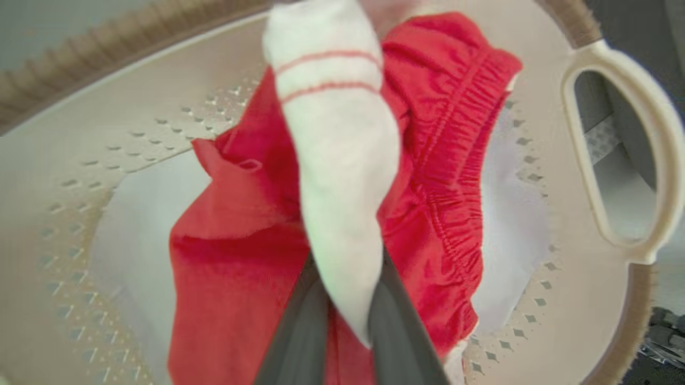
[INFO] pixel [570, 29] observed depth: 10.8 centimeters.
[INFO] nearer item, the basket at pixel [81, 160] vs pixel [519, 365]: The basket at pixel [81, 160].
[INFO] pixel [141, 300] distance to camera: 16.5 centimeters.
